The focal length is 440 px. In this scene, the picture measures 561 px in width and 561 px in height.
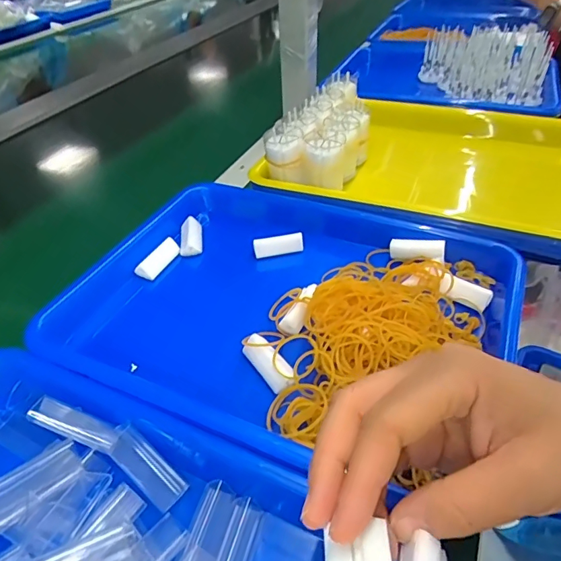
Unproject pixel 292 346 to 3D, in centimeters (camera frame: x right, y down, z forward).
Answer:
(0.9, 4.8, 32.2)

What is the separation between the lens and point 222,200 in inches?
18.17

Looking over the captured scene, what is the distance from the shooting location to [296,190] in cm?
43.5

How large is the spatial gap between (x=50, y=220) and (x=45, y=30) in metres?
0.506

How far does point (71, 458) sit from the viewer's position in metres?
0.270

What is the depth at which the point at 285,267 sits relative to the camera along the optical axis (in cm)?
43.0

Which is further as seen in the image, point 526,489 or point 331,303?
point 331,303

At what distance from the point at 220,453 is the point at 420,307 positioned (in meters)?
0.170

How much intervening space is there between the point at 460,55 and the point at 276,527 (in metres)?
0.749

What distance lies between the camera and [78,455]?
10.65 inches

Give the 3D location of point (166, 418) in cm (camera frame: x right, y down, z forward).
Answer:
(-7.0, 8.4, 27.3)

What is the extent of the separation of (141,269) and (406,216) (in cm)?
24.1

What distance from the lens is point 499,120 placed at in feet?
1.767

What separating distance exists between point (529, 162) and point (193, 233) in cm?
42.5

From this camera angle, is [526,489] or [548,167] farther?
[548,167]

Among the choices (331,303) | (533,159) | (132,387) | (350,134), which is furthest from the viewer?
(533,159)

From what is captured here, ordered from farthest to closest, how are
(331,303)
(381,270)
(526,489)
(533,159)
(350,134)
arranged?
(533,159), (350,134), (381,270), (331,303), (526,489)

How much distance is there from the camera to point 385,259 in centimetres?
41.0

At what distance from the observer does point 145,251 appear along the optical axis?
0.426m

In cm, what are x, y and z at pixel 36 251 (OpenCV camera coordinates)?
(-67.6, -7.9, 123.4)

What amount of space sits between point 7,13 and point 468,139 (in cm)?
122.1

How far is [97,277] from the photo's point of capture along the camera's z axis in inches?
14.83

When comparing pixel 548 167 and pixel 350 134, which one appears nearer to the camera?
pixel 350 134
